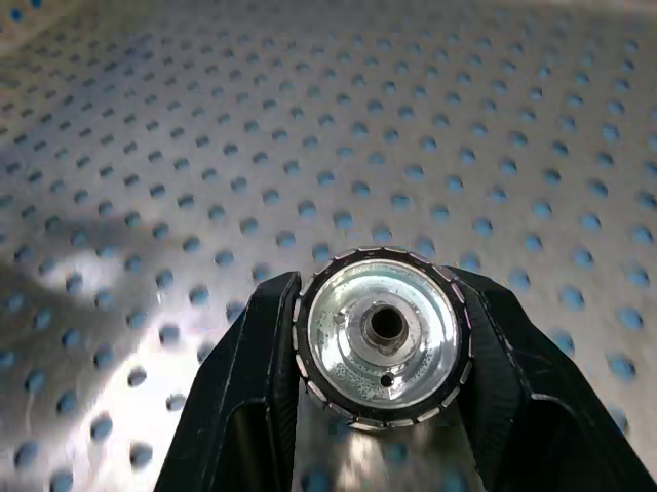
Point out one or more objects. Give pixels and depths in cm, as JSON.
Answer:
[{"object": "held roller", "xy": [382, 343], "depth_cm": 8.0}]

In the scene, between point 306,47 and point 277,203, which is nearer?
point 277,203

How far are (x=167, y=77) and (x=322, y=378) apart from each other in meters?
0.186

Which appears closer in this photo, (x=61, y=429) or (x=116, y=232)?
(x=61, y=429)

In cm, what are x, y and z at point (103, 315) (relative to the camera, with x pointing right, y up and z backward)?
(-7.4, -2.3, -13.4)

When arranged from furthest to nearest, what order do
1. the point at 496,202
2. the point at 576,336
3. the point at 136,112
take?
1. the point at 136,112
2. the point at 496,202
3. the point at 576,336

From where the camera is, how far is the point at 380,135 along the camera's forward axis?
16.4 cm

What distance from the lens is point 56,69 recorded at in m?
0.221

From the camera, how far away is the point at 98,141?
0.183 meters

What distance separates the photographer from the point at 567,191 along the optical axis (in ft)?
0.456

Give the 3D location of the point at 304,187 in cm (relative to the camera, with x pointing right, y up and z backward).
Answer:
(-0.7, 2.3, -15.4)

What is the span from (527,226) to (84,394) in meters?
0.149

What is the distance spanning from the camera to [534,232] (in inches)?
5.19

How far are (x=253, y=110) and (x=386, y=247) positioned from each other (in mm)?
121

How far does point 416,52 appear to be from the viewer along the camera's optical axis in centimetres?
19.0

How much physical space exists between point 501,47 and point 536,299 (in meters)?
0.128

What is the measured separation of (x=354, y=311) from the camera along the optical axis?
86mm

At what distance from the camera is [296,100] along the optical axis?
0.182 m
